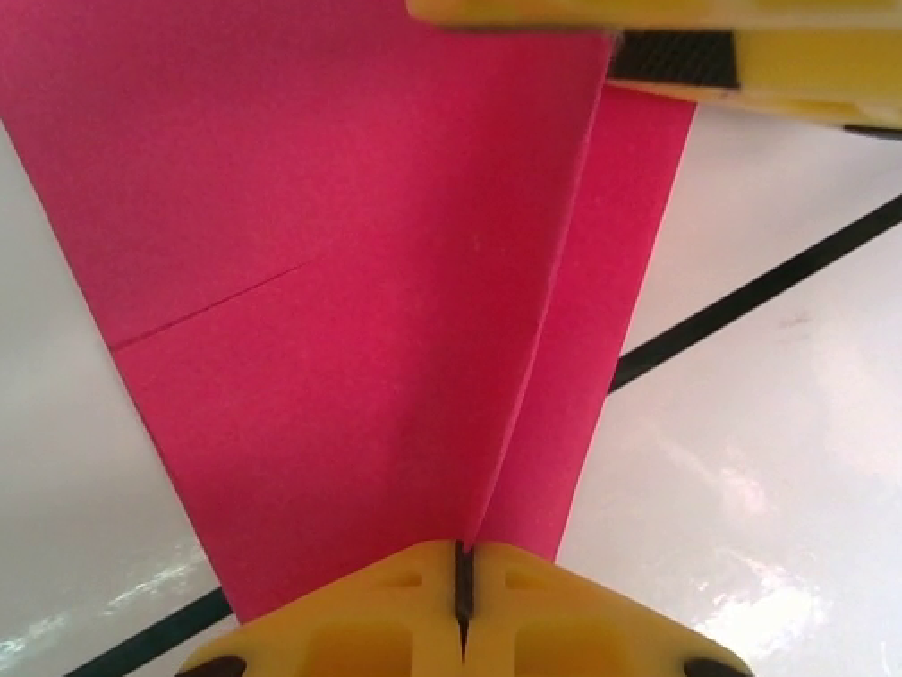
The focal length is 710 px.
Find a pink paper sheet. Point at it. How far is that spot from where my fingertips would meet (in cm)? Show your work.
Where the fingertips would meet: pixel (465, 579), depth ≈ 9.4 cm
Pink paper sheet: pixel (308, 192), depth ≈ 10.5 cm
Ahead = object depth - fingertip depth = 10.5 - 9.4 = 1.1 cm
Right of the fingertips ≈ -2.3 cm
Down from the fingertips ≈ -5.3 cm
Total distance = √(ahead² + right² + down²) = √(1.1² + (-2.3)² + (-5.3)²) = 5.9 cm
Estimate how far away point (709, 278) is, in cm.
11.2
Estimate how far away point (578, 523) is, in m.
0.103
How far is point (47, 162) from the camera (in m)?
0.102
